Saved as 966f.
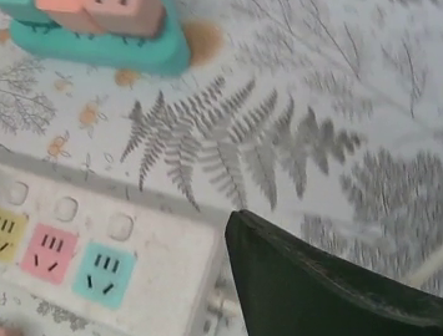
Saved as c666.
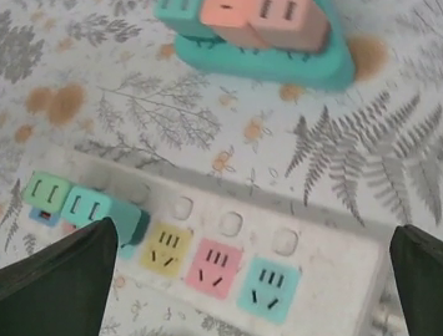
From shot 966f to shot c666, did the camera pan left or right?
Left

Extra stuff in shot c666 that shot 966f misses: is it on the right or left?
Left

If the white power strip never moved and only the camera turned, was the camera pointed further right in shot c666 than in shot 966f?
No

